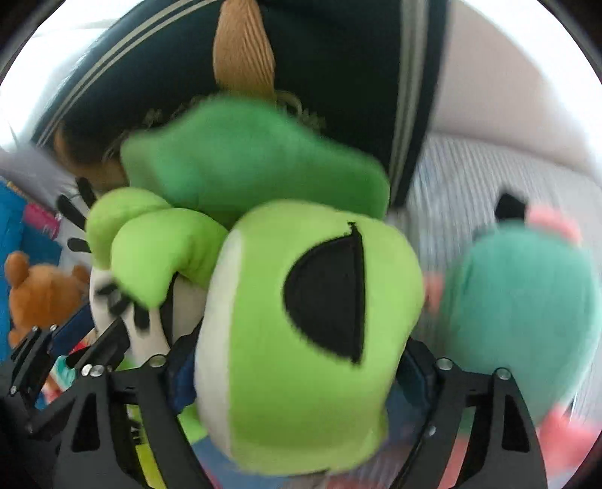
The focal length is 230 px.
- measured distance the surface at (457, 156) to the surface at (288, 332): 8.1 in
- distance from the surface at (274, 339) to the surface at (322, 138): 3.0 in
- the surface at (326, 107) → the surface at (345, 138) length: 0.7 in
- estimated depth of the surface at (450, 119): 6.6 in
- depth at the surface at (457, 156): 6.3 in
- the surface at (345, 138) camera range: 3.3 in
